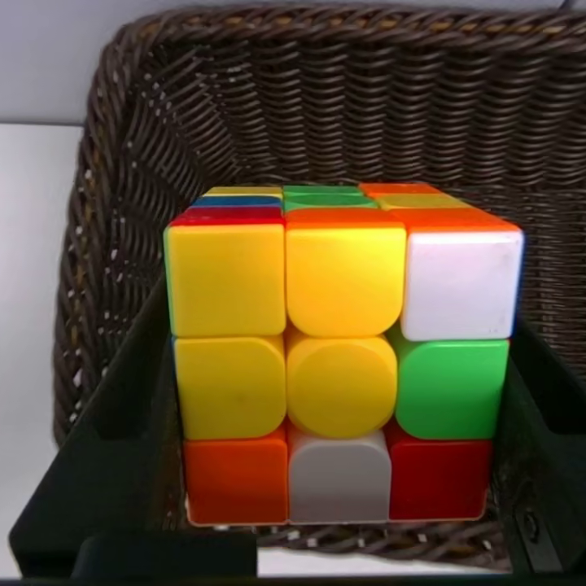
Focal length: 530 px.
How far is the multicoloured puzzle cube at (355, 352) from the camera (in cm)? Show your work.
True span ≈ 6.0 cm
Edge pixels: (175, 356), (507, 350)
Span in the image = √((507 − 175)² + (356 − 350)²) = 332 px
Distance from the camera = focal length × true span ÷ span in the image = 530 × 6.0 ÷ 332 = 9.6 cm
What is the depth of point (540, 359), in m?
0.101
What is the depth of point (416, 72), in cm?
21.6
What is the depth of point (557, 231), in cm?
27.6
